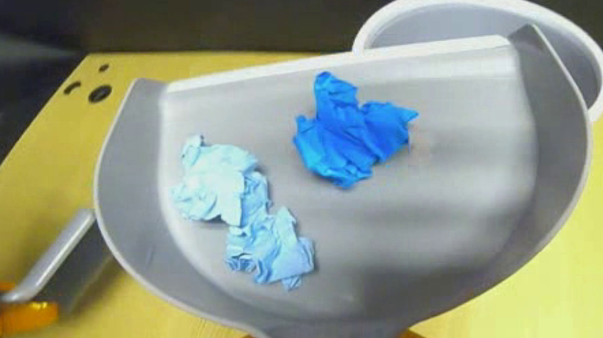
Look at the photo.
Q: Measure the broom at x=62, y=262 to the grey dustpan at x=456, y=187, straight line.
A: Around 35.5 centimeters
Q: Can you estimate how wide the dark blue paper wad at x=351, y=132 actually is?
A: Around 4.5 centimeters
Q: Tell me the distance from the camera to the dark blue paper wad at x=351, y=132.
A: Around 18.7 centimeters
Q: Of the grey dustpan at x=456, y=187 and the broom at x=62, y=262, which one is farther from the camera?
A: The broom
